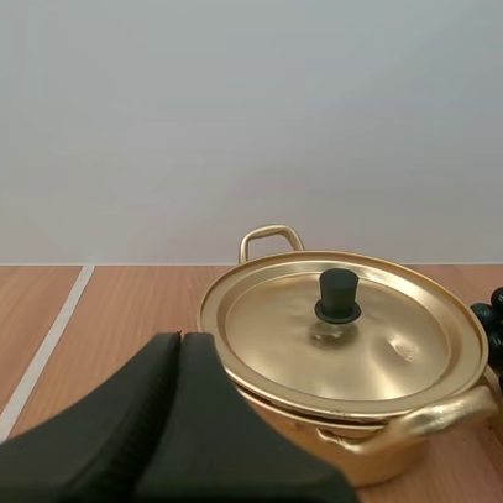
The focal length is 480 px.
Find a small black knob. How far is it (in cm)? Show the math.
Position in the image: (336, 293)
Edge pixels: (337, 268), (337, 323)
Size in the image = 323 - 268 = 55 px
Real size ~ 3.2 cm
Distance = focal length * real size / size in the image = 480 * 3.2 / 55 = 27.9 cm
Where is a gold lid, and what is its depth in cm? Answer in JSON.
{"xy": [375, 335], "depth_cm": 27.4}
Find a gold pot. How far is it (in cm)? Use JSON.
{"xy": [362, 451], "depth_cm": 22.1}
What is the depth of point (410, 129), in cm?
44.4
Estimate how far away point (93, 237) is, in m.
0.493
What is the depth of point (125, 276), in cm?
48.7
